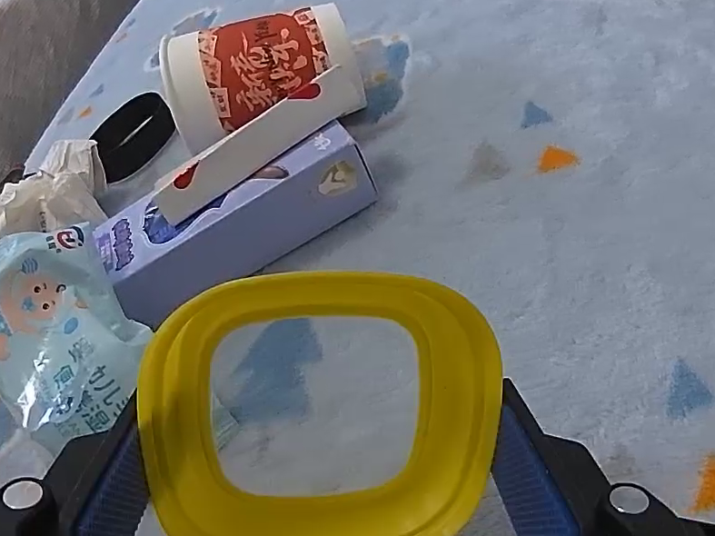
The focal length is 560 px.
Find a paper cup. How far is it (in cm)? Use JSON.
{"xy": [223, 76], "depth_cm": 22.4}
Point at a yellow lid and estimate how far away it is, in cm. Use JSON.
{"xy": [363, 531], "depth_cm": 10.7}
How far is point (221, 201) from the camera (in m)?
0.203
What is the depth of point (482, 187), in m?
0.204
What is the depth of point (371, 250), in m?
0.205
